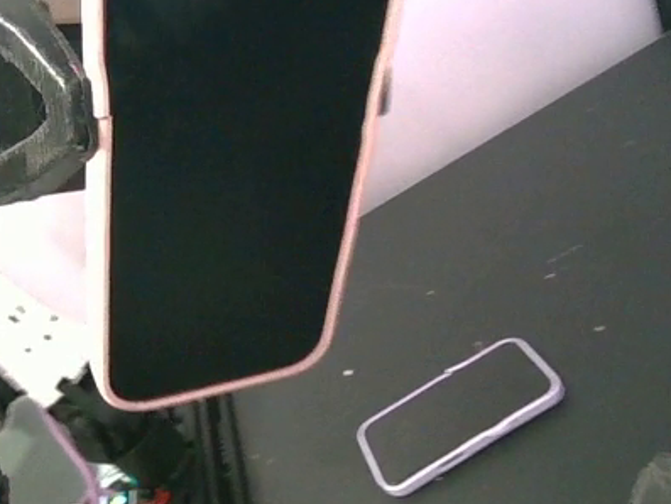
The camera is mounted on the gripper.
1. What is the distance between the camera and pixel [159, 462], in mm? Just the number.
576
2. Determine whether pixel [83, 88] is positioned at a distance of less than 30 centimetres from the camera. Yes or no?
yes
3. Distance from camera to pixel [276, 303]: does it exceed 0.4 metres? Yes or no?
no
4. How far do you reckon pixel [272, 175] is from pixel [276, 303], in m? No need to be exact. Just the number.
0.04
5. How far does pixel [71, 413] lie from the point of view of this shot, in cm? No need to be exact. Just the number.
52
